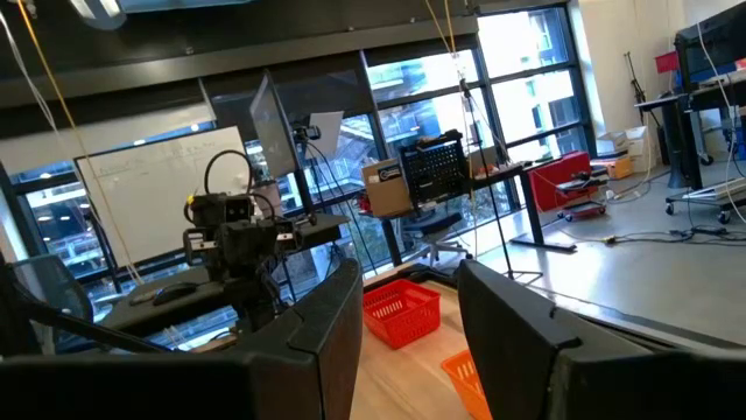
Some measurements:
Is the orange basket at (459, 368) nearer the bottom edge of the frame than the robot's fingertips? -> Yes.
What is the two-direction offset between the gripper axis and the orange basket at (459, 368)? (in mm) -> It's 78 mm to the right and 260 mm down in the gripper's frame.
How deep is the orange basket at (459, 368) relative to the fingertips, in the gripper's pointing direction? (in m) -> Around 0.238 m forward.
